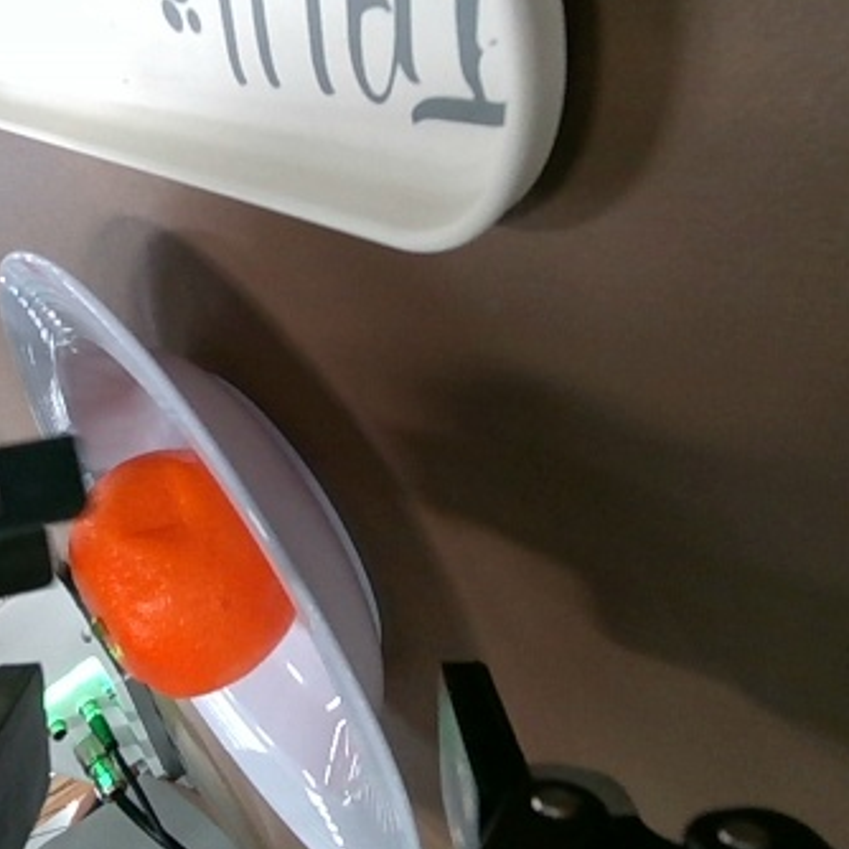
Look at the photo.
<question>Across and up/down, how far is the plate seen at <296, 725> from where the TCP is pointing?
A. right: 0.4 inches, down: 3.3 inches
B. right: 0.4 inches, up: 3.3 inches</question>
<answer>A</answer>
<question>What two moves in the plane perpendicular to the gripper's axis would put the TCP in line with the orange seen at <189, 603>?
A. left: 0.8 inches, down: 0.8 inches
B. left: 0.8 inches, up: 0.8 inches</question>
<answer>A</answer>
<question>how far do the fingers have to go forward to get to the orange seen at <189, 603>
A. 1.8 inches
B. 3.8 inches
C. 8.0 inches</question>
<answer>B</answer>
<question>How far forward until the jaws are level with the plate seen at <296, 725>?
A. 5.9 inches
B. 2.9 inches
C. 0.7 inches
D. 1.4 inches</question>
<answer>A</answer>
